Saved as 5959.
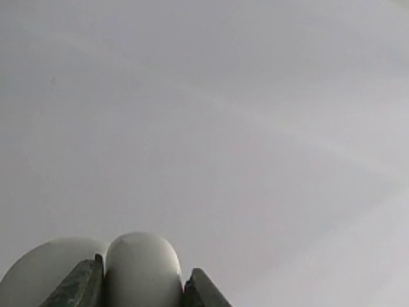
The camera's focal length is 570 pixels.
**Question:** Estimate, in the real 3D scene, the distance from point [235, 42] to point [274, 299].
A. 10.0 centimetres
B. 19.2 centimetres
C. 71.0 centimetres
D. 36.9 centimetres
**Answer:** D

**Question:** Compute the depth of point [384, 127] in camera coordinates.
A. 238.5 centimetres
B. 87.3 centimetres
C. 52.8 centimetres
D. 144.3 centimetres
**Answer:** B

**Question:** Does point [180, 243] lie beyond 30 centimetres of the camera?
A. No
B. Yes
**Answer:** B

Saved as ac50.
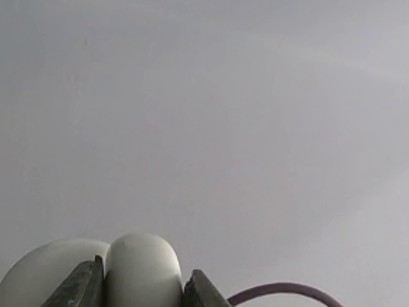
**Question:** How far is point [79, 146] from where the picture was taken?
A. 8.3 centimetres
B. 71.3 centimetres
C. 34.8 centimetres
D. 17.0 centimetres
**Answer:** B

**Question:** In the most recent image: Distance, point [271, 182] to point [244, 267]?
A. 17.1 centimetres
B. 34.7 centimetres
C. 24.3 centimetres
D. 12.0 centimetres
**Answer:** D

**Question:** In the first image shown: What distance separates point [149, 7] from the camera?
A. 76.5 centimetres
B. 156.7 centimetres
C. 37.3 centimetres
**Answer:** A

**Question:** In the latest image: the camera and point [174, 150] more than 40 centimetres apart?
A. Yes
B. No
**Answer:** A

